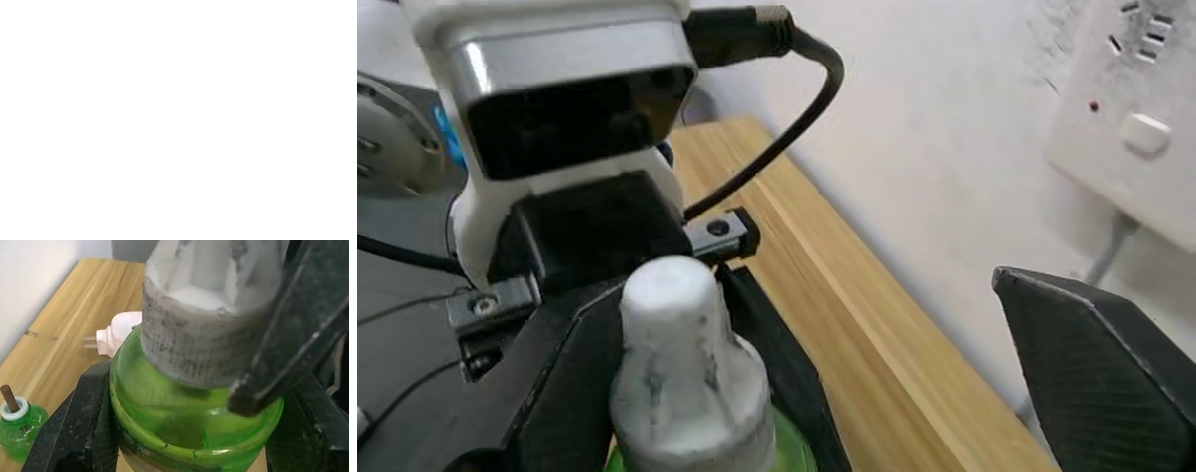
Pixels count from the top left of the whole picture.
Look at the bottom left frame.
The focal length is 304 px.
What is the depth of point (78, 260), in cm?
57.2
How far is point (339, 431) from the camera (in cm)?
6.0
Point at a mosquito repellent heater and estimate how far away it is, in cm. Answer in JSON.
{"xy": [118, 329], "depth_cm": 33.9}
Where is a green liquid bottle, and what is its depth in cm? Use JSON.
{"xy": [193, 427], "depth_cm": 5.9}
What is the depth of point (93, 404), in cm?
6.5
